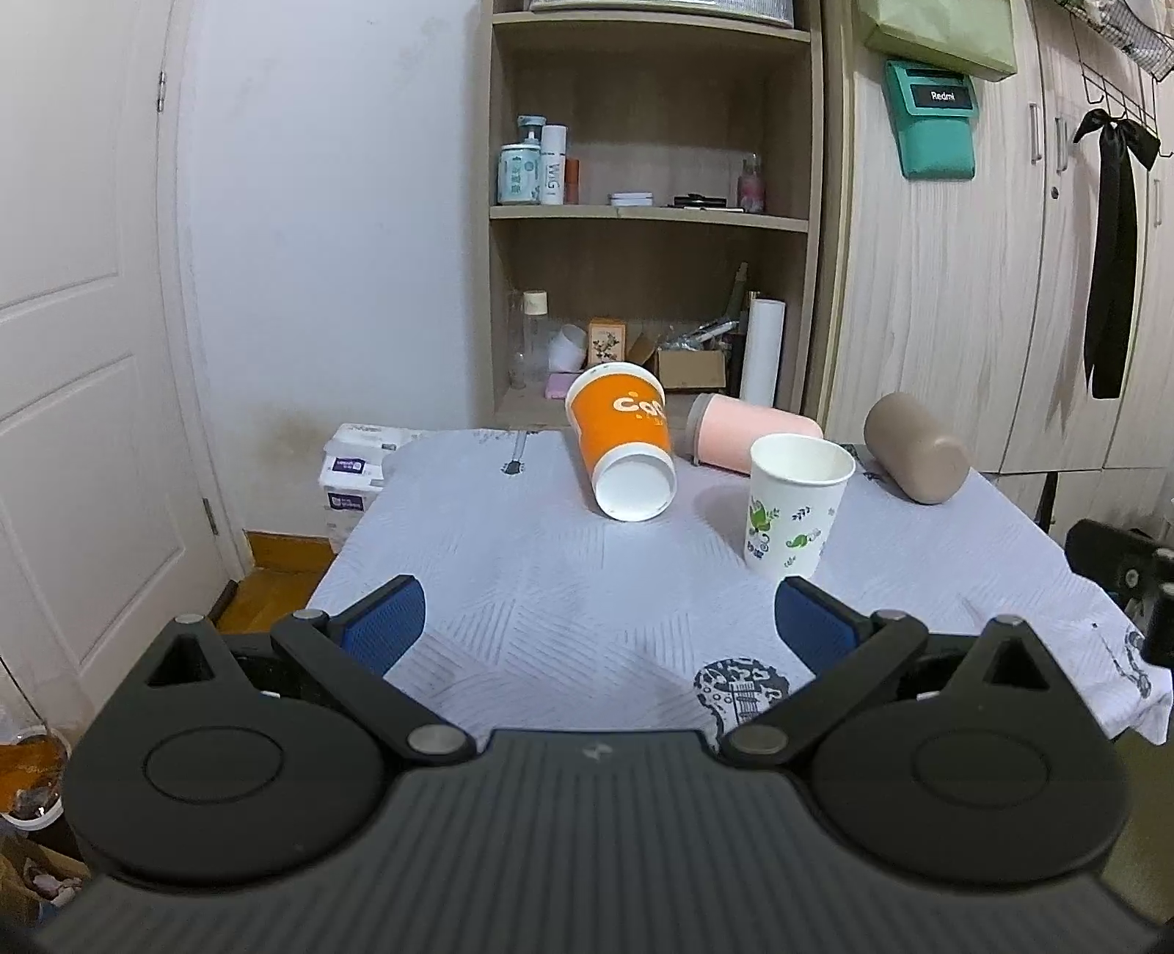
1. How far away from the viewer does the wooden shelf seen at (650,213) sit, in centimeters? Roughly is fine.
74 cm.
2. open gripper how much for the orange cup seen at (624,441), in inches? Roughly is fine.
3 in.
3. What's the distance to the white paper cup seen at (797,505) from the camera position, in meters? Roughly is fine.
0.32 m.
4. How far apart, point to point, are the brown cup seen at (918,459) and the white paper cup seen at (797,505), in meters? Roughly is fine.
0.20 m.
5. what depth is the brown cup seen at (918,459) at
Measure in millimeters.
425 mm.
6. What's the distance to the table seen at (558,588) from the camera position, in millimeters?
340 mm.
